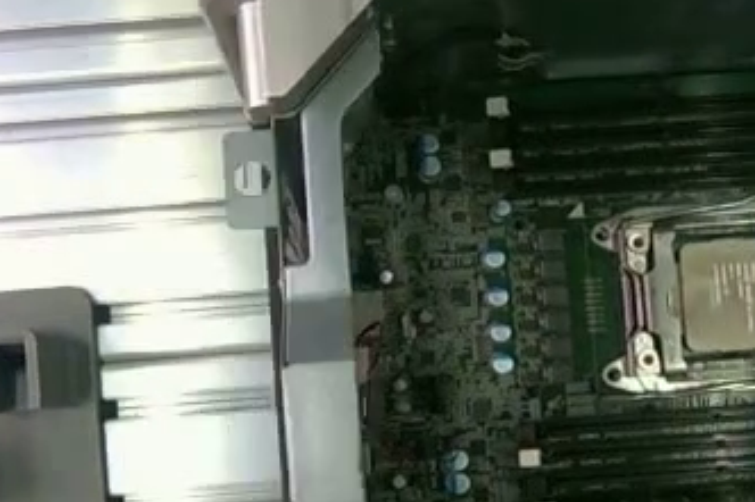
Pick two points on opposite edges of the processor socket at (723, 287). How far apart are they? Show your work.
Actual size ≈ 7.2 cm
Opposite edges: (718, 205), (730, 386)
Apparent size = √((730 − 718)² + (386 − 205)²) = 181 px
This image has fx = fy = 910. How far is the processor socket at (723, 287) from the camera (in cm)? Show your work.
Depth = focal length × actual size ÷ apparent size = 910 × 7.2 ÷ 181 = 36.2 cm
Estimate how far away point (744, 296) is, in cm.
35.3
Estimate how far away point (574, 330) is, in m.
0.359
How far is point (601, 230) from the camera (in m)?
0.360
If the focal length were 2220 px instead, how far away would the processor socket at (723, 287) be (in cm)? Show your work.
Depth = focal length × actual size ÷ apparent size = 2220 × 7.2 ÷ 181 = 88.3 cm
